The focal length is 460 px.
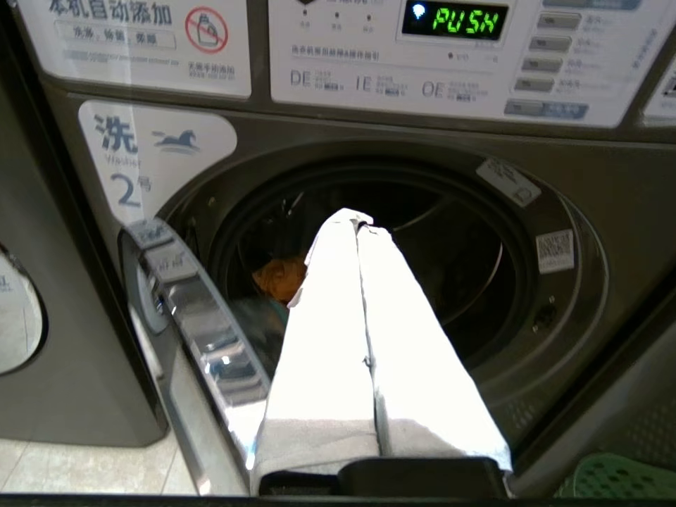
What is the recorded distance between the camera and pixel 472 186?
1.641 feet

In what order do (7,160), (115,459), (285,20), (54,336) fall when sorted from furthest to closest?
1. (115,459)
2. (54,336)
3. (7,160)
4. (285,20)

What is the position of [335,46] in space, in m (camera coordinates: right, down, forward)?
(-0.002, -0.150, 0.334)

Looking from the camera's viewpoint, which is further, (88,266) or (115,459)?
(115,459)

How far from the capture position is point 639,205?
44.0 centimetres

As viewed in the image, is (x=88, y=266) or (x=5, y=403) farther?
(x=5, y=403)

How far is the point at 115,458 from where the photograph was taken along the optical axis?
970 millimetres

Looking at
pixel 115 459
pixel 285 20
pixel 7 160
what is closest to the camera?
pixel 285 20

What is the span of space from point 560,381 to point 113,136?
25.97 inches

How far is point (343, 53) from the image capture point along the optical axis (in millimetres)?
338

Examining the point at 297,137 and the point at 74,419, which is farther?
the point at 74,419

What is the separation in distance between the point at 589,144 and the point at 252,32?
0.926ft

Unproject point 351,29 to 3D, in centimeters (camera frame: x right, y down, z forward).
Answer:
(0.9, -15.7, 32.6)

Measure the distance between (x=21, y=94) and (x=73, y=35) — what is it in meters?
0.12

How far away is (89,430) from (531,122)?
963 millimetres

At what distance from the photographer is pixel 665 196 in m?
0.43

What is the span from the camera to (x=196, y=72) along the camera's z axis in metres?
0.36

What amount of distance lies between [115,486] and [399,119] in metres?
0.96

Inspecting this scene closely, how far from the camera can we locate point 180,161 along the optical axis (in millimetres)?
415

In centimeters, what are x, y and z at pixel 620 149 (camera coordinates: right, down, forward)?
(23.4, -8.6, 39.4)

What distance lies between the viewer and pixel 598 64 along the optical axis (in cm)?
34.0

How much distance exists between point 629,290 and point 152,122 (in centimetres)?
53.4

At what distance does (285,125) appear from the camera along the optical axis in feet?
1.25
